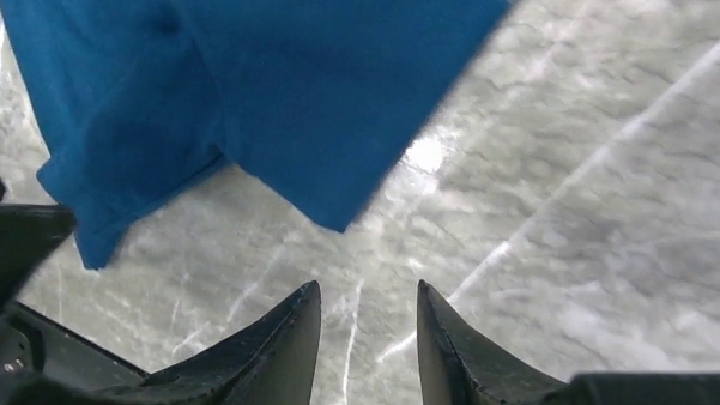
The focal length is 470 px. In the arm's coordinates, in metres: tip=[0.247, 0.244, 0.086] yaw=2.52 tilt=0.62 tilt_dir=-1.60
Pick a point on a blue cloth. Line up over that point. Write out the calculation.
Blue cloth: at (297, 66)
Spot straight below the gripper: (434, 223)
Offset right in the image: about -0.061 m
Offset up in the image: about 0.066 m
Image right, in the arm's axes = (cos(yaw), sin(yaw)) = (cos(2.52), sin(2.52)) = (-0.813, 0.582)
Image up, in the arm's axes = (-sin(yaw), cos(yaw)) = (-0.582, -0.813)
Move = offset right * image right + offset up * image up = -0.061 * (-0.813, 0.582) + 0.066 * (-0.582, -0.813) = (0.011, -0.089) m
Goal = tip + move = (0.247, 0.244) + (0.011, -0.089) = (0.258, 0.155) m
Length of the move = sqrt(0.011^2 + (-0.089)^2) = 0.090 m
Lined up before the move (within 0.02 m)? 0.090 >= 0.02, so no
